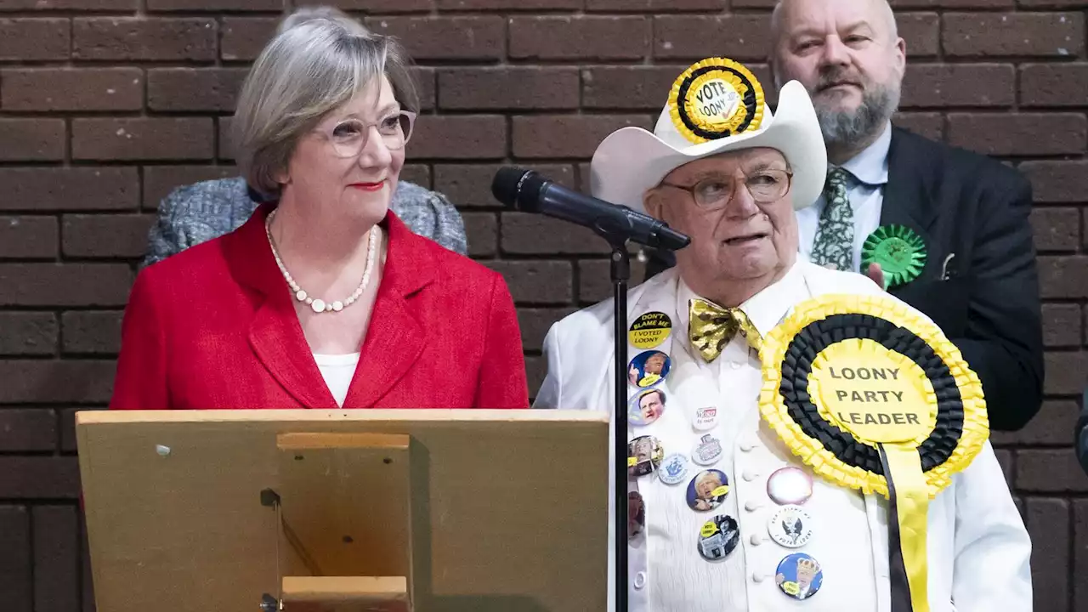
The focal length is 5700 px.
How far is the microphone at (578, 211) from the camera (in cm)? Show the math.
Opposite edges: (492, 178), (685, 247)
True size parallel to the image plane: about 28.3 cm
Size in the image = sqrt((685 - 492)^2 + (247 - 178)^2) = 205 px
Depth = focal length * true size / size in the image = 5700 * 28.3 / 205 = 786.9 cm
